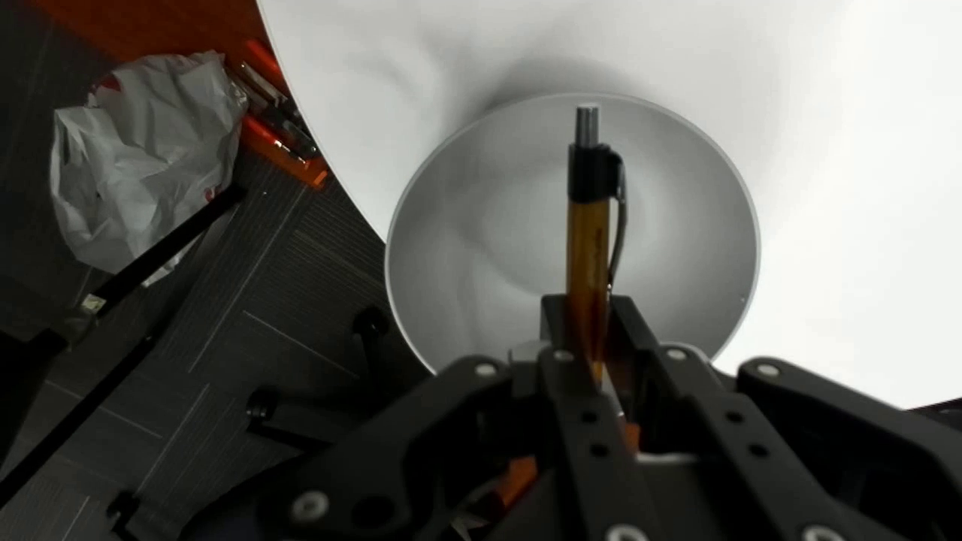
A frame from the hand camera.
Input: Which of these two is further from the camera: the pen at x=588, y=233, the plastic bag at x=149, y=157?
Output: The plastic bag.
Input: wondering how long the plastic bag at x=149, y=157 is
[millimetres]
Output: 338 mm.
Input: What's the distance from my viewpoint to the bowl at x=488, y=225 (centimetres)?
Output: 30.9 cm.
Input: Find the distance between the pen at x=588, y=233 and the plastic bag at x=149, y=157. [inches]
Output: 34.8 in.
